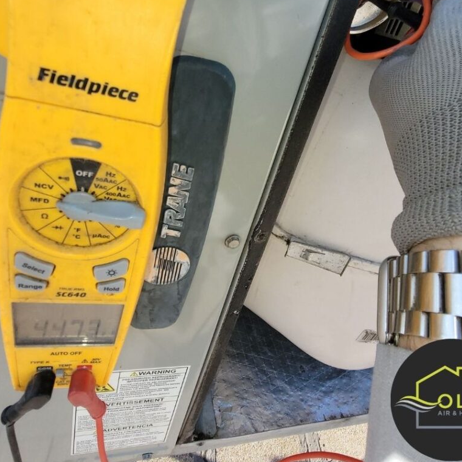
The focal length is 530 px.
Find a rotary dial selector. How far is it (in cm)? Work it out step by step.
Location: (79, 202)
Edge pixels: (19, 193), (144, 213)
Apparent span = sqrt((144 - 19)^2 + (213 - 193)^2) = 127 px
Real span ≈ 5.4 cm
Distance from the camera = focal length * real span / apparent span = 530 * 5.4 / 127 = 22.5 cm
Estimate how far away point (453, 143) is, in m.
0.24
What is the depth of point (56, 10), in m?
0.19
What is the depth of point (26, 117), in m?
0.20
